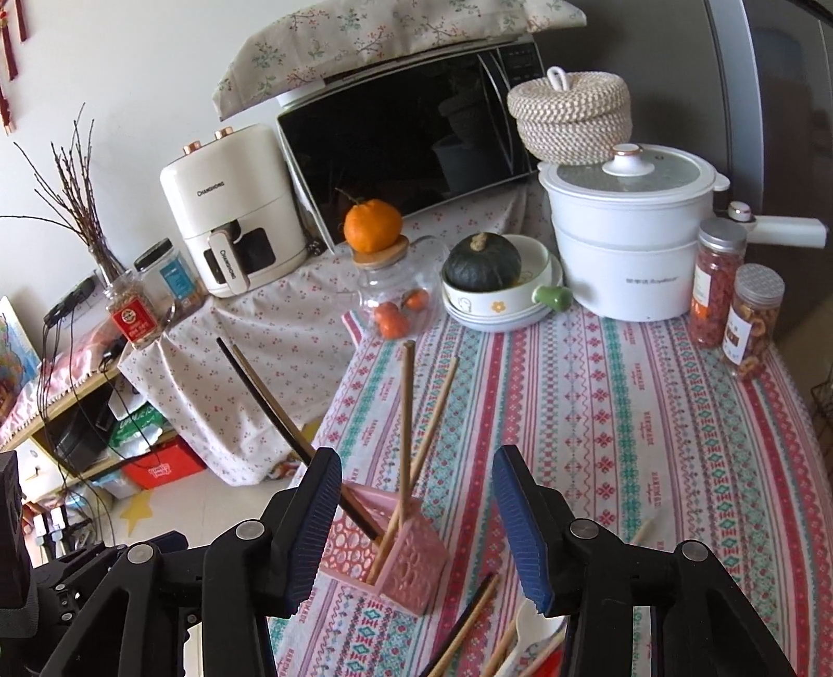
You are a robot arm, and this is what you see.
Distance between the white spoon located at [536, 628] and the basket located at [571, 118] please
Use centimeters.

51.4

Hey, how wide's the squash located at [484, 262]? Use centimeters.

10.1

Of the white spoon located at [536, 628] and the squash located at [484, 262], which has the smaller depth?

white spoon

